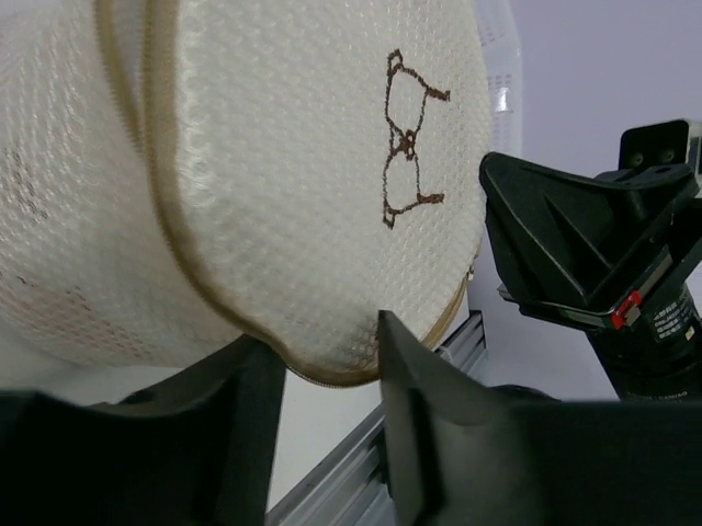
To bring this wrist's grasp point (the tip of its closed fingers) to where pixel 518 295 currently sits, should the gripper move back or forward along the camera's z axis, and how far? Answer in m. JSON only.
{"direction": "forward", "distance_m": 0.077}

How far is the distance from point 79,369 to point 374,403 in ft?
0.965

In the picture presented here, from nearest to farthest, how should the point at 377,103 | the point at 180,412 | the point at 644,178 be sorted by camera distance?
the point at 180,412
the point at 377,103
the point at 644,178

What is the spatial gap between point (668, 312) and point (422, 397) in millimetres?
205

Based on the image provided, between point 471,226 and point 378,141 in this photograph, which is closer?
point 378,141

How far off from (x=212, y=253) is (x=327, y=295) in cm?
3.6

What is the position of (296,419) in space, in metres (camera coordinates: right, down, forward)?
(-0.041, 0.120, 0.334)

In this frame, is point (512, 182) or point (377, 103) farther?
point (512, 182)

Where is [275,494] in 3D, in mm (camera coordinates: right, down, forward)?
(-54, 167, 311)

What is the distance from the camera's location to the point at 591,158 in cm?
61.5

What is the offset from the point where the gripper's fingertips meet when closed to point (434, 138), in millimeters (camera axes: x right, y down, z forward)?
(37, -64, 5)

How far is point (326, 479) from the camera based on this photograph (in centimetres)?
36.0

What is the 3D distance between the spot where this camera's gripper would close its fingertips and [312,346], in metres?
0.027

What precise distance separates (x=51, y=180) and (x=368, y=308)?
9.8cm

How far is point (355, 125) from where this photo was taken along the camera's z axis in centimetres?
12.3

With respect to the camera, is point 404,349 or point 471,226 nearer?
point 404,349

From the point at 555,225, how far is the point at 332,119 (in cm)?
13.2

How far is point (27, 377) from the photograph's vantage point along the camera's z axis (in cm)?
18.6

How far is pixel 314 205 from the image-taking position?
11.6 cm

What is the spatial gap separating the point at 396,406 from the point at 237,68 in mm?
80

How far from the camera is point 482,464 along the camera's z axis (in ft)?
0.134

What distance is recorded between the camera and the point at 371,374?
0.143m

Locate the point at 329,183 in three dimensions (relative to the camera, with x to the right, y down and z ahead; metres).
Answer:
(-0.005, -0.023, 0.118)

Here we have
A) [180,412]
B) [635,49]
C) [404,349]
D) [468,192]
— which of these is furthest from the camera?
[635,49]

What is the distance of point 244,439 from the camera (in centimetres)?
8.5

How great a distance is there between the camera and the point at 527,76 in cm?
63.8

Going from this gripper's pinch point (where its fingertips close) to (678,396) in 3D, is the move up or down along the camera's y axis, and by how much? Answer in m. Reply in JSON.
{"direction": "down", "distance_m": 0.054}
